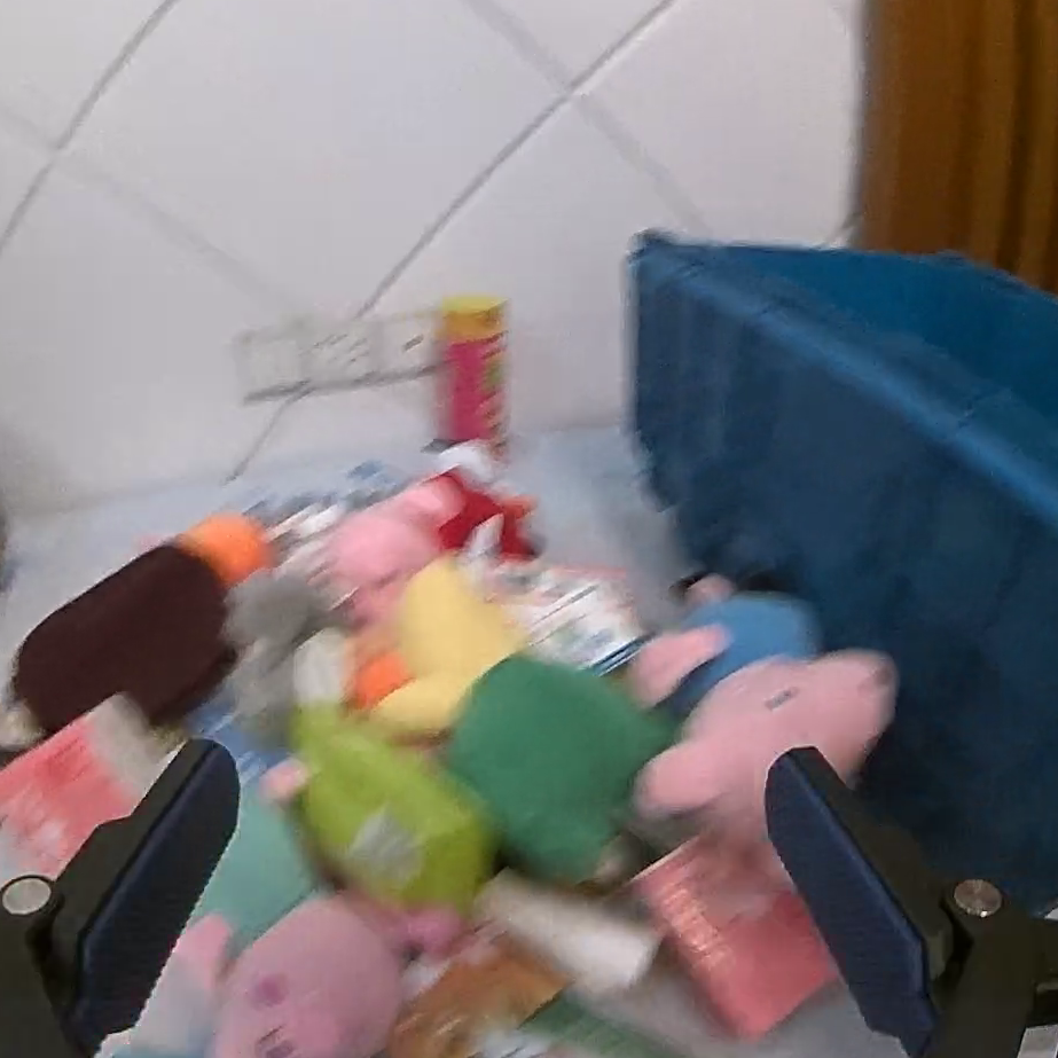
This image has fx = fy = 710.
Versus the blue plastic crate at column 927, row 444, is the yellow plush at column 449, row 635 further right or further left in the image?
left
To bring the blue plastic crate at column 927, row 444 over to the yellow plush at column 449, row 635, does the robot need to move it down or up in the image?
down
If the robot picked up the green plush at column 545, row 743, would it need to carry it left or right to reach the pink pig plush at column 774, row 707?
right
